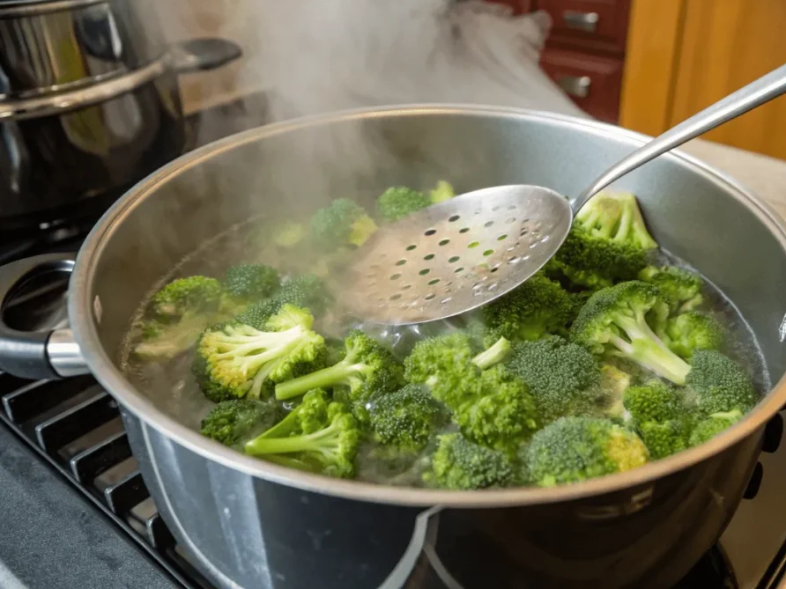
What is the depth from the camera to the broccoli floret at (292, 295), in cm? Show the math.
Opposite edges: (236, 317), (329, 299)
Physical size parallel to the image plane: about 3.9 cm
Size in the image = sqrt((329 - 236)^2 + (317 - 299)^2) = 95 px
Focal length: about 1130 px
Distance from the camera = focal length * physical size / size in the image = 1130 * 3.9 / 95 = 46.4 cm
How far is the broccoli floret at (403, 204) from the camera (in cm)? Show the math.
Opposite edges: (378, 216), (428, 194)
Physical size parallel to the image plane: about 2.5 cm
Size in the image = sqrt((428 - 378)^2 + (216 - 194)^2) = 55 px
Distance from the camera = focal length * physical size / size in the image = 1130 * 2.5 / 55 = 51.4 cm
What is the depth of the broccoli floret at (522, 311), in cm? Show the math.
Opposite edges: (497, 334), (566, 291)
Physical size parallel to the image plane: about 3.3 cm
Size in the image = sqrt((566 - 497)^2 + (334 - 291)^2) = 81 px
Distance from the camera = focal length * physical size / size in the image = 1130 * 3.3 / 81 = 46.0 cm
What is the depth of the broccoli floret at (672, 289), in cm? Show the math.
Opposite edges: (650, 265), (694, 309)
Physical size parallel to the image plane: about 2.6 cm
Size in the image = sqrt((694 - 650)^2 + (309 - 265)^2) = 62 px
Distance from the camera = focal length * physical size / size in the image = 1130 * 2.6 / 62 = 47.4 cm
